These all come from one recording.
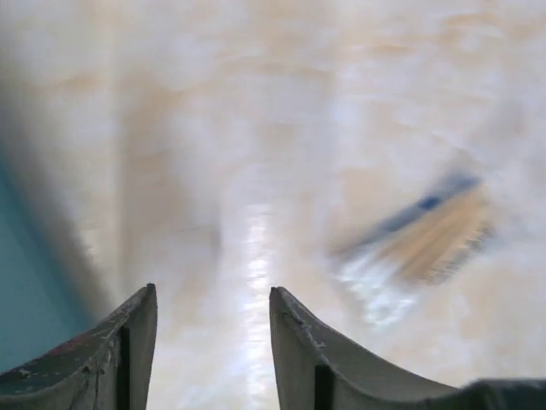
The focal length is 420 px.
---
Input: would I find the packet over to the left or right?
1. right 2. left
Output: 1. right
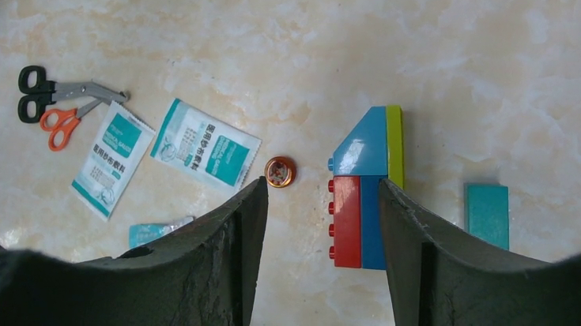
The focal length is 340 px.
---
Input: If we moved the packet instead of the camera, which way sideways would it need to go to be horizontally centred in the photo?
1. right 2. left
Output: 1. right
